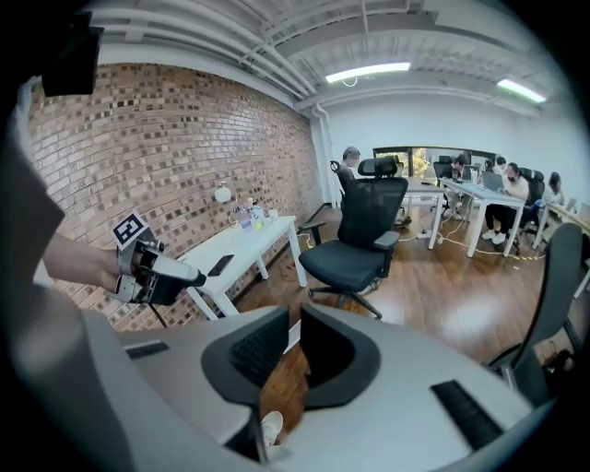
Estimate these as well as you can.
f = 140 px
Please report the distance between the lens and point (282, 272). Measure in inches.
64.4 inches.
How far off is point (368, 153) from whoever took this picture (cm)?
271.9 centimetres.
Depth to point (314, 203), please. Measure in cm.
310.2 centimetres.
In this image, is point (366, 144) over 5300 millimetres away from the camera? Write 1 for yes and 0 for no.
0
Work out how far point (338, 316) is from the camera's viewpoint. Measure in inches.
3.3 inches.
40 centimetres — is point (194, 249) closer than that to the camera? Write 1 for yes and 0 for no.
0
